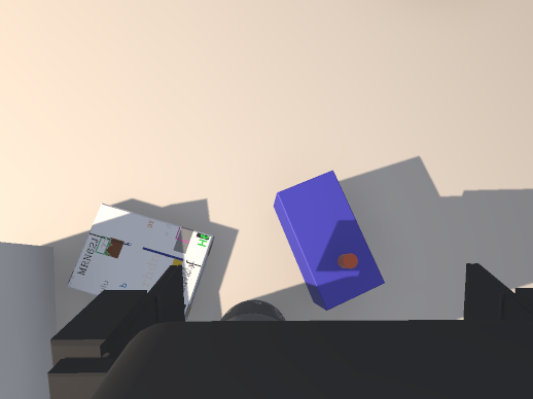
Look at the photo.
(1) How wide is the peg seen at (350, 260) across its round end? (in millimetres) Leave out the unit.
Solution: 7
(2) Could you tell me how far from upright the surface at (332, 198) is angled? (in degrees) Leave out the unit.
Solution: 90
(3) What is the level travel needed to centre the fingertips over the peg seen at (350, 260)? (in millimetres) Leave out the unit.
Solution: 23
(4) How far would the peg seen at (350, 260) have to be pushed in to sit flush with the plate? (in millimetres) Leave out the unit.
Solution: 13
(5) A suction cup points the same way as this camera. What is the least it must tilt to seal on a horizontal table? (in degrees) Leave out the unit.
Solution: 10
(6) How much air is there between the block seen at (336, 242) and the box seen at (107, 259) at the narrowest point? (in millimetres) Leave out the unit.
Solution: 41
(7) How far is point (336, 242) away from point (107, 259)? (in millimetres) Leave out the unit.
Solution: 130
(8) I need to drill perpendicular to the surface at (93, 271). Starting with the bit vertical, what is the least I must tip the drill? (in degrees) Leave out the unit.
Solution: 0
